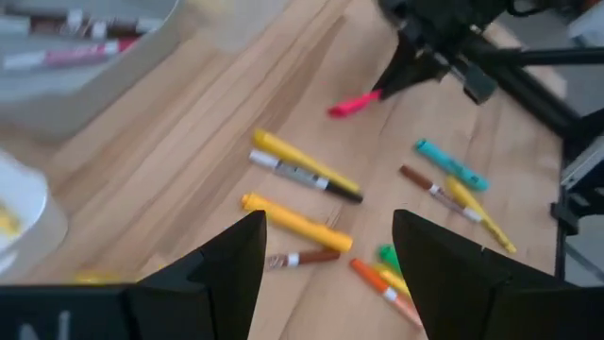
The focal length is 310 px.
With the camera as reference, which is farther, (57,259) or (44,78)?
(44,78)

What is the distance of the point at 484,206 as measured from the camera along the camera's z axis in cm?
43.7

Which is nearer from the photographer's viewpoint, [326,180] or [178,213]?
[178,213]

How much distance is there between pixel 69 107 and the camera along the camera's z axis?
0.243 meters

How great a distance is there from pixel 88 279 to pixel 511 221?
0.520 metres

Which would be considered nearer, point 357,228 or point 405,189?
point 357,228

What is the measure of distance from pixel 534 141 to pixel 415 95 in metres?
0.266

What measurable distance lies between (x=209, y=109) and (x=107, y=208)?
0.138m

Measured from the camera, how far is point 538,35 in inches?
107.09

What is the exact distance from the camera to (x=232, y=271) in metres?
0.070

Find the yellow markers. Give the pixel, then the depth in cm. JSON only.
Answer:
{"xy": [289, 151], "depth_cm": 33.7}

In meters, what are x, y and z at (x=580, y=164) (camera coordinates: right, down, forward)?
(0.481, -0.014, 0.526)

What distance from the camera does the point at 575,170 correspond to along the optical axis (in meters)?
0.529

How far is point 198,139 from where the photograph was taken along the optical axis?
0.313 m

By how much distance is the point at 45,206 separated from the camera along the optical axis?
0.182 metres

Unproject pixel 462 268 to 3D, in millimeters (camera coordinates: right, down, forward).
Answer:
(35, 21, 68)

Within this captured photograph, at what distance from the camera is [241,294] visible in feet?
0.254

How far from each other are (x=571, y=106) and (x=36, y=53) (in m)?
0.818
